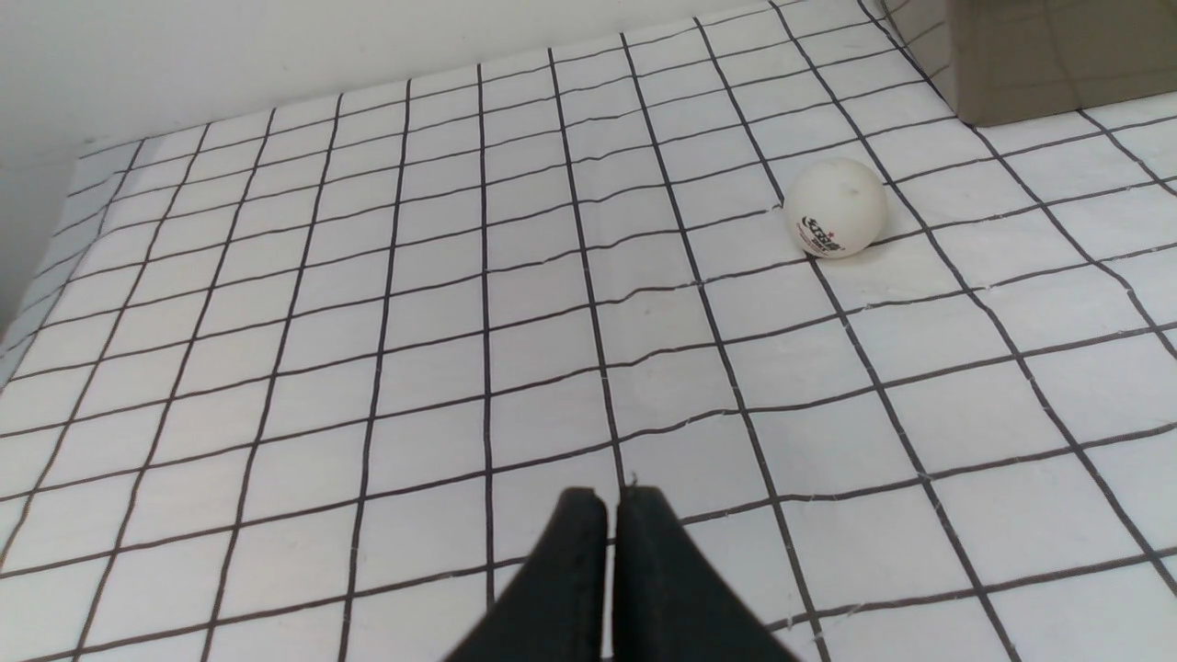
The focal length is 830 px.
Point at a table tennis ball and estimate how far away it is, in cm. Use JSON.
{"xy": [835, 200], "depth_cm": 31.9}
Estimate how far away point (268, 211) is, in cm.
45.6
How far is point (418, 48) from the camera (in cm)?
53.5
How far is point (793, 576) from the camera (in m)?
0.244
